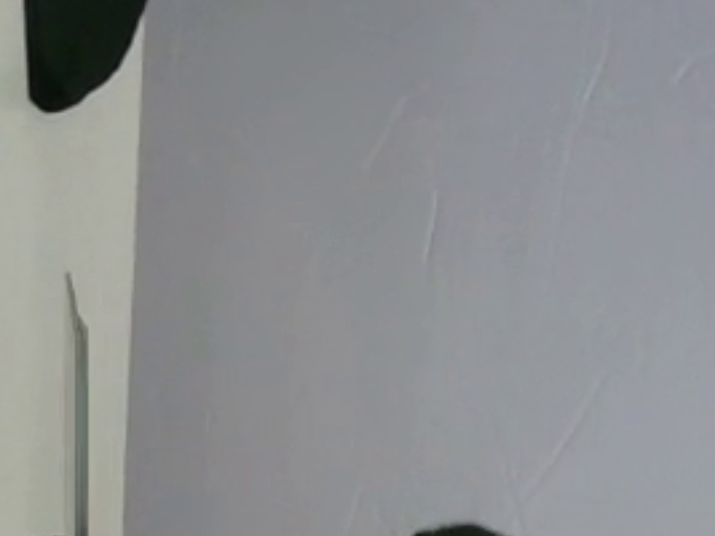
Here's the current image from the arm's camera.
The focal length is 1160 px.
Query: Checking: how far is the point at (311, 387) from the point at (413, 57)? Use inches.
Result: 8.1 inches.
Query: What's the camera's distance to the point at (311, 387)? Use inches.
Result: 29.2 inches.
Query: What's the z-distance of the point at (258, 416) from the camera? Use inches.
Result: 29.4 inches.
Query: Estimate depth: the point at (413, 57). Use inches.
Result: 27.5 inches.
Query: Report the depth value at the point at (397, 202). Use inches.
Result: 28.1 inches.
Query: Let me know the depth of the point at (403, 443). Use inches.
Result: 29.3 inches.
